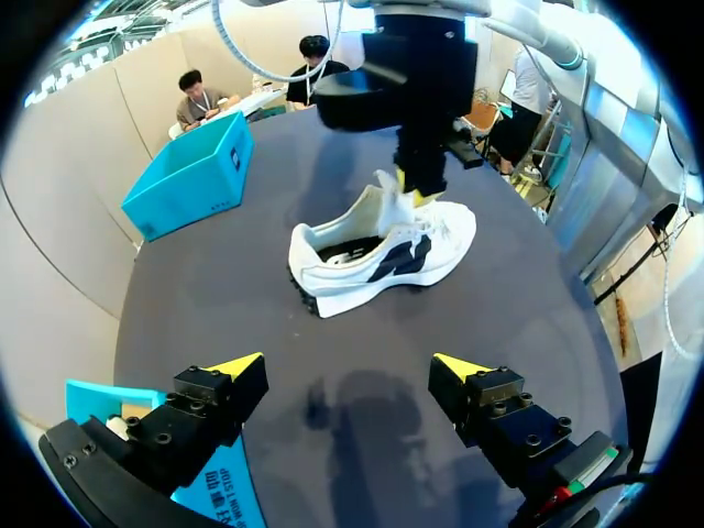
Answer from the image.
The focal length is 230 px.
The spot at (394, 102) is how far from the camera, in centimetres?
Somewhere near 11.7 centimetres.
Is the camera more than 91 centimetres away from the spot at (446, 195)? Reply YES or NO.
NO
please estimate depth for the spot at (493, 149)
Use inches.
It's about 72.9 inches away.
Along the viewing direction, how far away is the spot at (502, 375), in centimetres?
It's about 6.4 centimetres away.
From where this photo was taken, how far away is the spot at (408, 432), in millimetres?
It's roughly 216 millimetres from the lens.
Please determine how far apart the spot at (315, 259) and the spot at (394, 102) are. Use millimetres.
That's roughly 171 millimetres.
